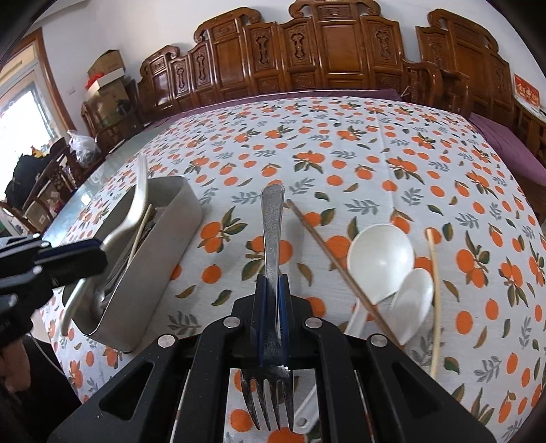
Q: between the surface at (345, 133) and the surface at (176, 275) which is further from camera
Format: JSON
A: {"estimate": "surface at (345, 133)"}
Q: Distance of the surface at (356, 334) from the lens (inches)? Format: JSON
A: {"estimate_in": 5}
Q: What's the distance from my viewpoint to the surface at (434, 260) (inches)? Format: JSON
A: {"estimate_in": 6}
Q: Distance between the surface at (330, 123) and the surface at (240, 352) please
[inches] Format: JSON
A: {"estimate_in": 16}
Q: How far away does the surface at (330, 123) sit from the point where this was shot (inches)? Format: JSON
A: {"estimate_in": 14}
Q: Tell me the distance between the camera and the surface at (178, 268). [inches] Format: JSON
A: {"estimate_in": 8}
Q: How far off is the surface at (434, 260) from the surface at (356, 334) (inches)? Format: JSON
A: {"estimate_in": 4}
